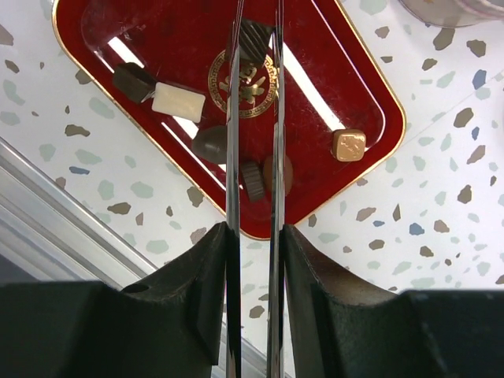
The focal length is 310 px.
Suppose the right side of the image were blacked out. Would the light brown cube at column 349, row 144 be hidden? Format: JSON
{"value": "yes"}
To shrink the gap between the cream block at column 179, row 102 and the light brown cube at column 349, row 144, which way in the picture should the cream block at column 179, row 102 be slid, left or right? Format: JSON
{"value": "right"}
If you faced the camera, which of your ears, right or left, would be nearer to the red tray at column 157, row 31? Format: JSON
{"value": "right"}
